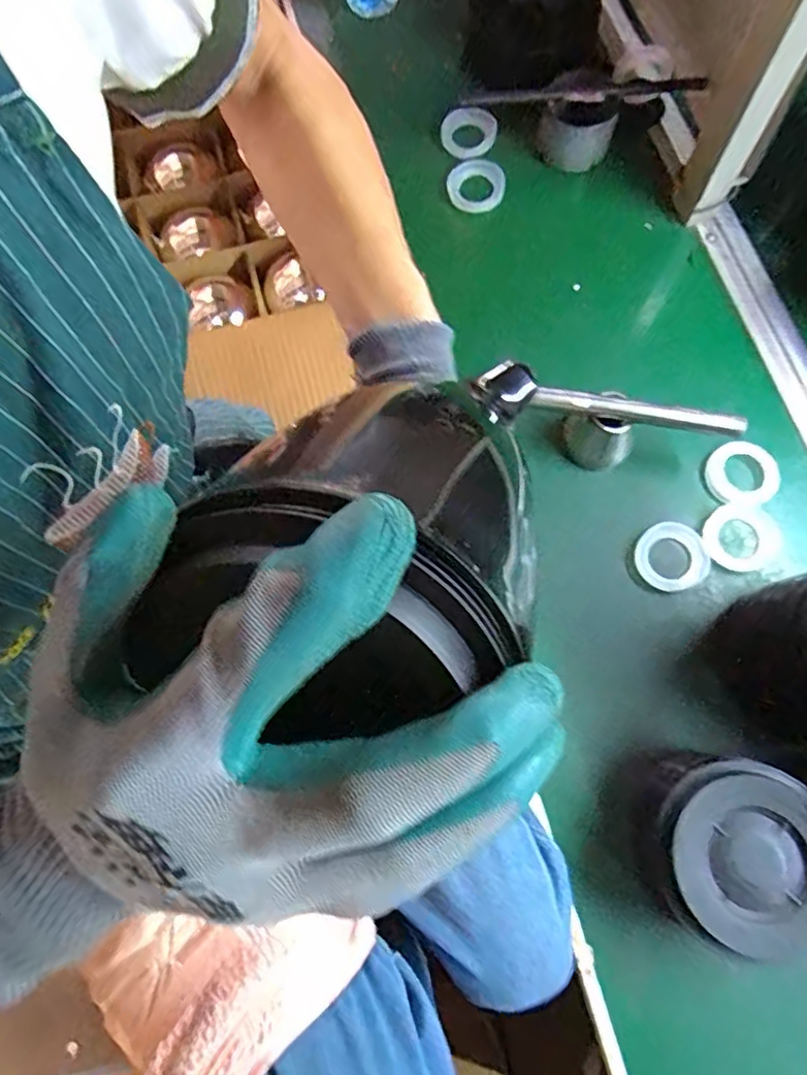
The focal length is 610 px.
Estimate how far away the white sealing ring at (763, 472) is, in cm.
53.6
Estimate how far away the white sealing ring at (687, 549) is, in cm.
52.1
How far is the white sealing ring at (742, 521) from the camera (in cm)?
52.6
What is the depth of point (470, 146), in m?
0.653
